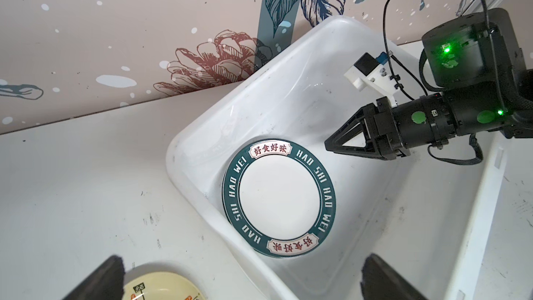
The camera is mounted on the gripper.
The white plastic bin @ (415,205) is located 42 cm from the end effector's fingertips.
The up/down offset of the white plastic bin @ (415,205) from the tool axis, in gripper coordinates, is 20 cm down.
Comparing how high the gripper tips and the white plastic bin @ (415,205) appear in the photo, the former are lower.
